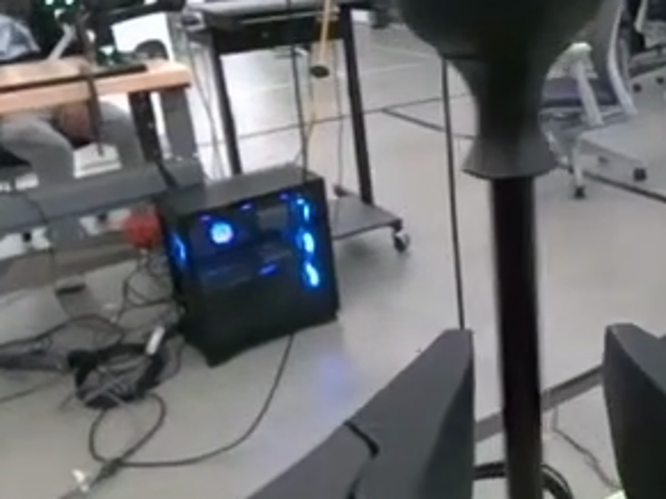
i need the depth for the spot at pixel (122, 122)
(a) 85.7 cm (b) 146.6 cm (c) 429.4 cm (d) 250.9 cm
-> d
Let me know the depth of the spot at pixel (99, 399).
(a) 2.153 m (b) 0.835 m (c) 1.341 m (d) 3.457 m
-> a
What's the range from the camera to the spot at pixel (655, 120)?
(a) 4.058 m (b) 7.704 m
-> a
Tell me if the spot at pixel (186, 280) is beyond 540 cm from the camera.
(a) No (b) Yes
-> a
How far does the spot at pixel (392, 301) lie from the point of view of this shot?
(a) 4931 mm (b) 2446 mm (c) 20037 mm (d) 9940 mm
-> b
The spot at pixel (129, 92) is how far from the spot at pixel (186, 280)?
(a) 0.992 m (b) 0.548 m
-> b
